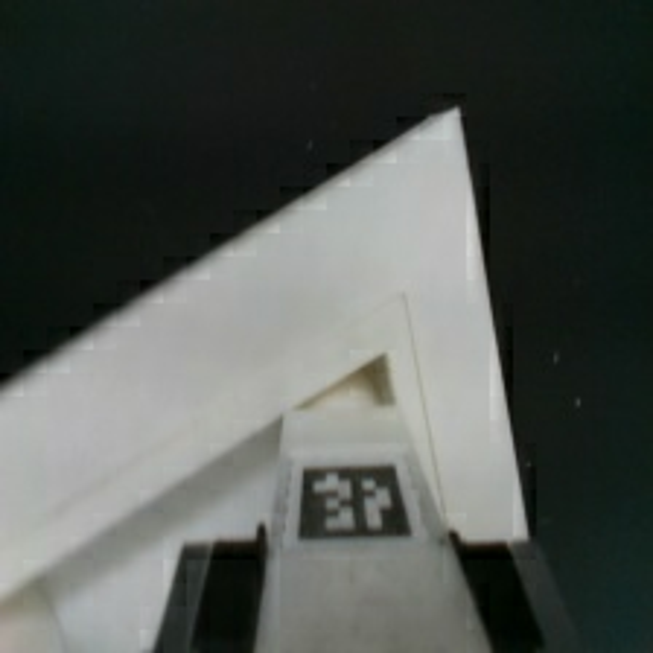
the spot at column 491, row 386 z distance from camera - 125 mm.
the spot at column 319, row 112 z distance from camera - 143 mm.
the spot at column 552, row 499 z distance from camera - 159 mm.
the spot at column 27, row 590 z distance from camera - 143 mm.
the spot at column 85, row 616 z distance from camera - 157 mm.
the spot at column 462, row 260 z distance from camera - 122 mm.
